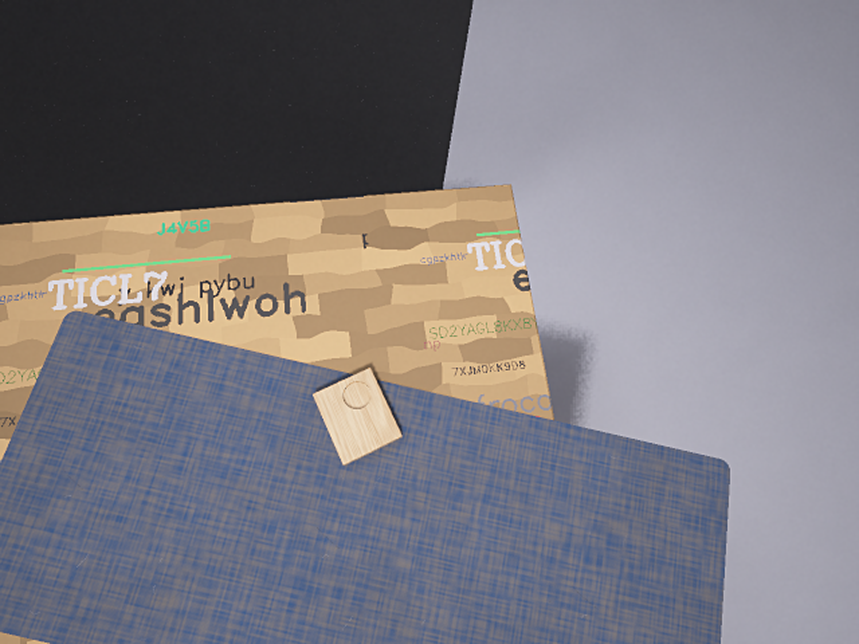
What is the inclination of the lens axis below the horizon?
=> 74 degrees
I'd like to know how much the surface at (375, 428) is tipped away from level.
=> 0 degrees
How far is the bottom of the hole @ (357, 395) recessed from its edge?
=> 6 millimetres
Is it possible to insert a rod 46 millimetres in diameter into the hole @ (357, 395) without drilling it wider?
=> No
